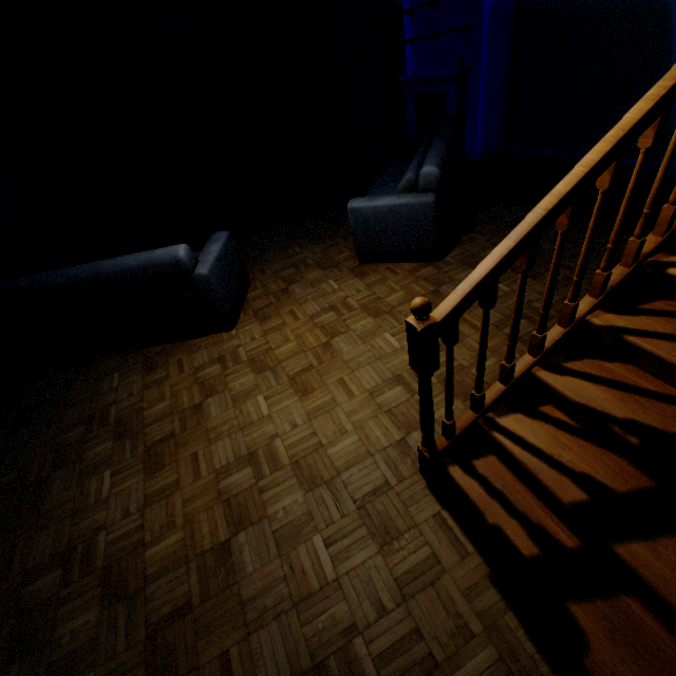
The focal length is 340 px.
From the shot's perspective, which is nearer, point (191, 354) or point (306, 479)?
point (306, 479)

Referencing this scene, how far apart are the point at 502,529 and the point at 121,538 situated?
2.27 metres

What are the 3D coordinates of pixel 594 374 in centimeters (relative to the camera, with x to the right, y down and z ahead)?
(131, 19, 173)

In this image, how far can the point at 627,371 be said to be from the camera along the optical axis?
1.71 m

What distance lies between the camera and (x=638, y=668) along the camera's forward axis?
1216mm

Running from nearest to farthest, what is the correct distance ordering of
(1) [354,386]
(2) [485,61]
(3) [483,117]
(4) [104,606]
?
(4) [104,606]
(1) [354,386]
(2) [485,61]
(3) [483,117]

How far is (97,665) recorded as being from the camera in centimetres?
170

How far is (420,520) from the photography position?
6.21 feet

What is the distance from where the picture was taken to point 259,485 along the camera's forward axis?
88.6 inches

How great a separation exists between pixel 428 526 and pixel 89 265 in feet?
11.7

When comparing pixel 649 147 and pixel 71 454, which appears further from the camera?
pixel 71 454

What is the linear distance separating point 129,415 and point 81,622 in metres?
1.51

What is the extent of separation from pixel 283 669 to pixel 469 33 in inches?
298

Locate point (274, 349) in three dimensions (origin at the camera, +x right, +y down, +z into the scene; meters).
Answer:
(-0.62, 0.11, 3.29)

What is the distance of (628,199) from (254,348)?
9.57 ft

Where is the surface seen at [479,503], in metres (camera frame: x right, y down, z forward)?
(0.72, 0.84, 1.73)

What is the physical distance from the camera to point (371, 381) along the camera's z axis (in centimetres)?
273

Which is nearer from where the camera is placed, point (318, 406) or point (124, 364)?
point (318, 406)

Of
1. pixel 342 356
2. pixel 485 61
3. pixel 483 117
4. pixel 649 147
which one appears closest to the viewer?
pixel 649 147

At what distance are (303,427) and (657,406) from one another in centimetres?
201

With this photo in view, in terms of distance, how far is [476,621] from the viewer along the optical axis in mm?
1532

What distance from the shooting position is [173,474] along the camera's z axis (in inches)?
96.3

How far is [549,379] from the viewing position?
5.78ft
